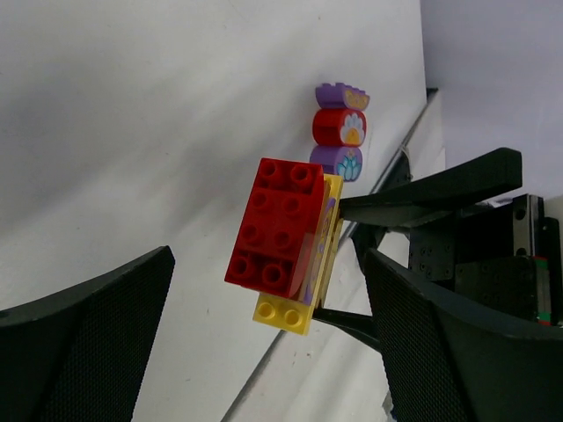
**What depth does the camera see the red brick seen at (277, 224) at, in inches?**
~6.2 in.

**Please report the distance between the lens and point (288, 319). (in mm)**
~184 mm.

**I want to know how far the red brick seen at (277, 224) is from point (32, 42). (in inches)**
~5.8 in.

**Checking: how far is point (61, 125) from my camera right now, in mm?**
~179 mm.

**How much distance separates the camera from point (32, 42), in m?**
~0.164 m.

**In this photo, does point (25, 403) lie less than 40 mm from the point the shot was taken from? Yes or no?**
No.

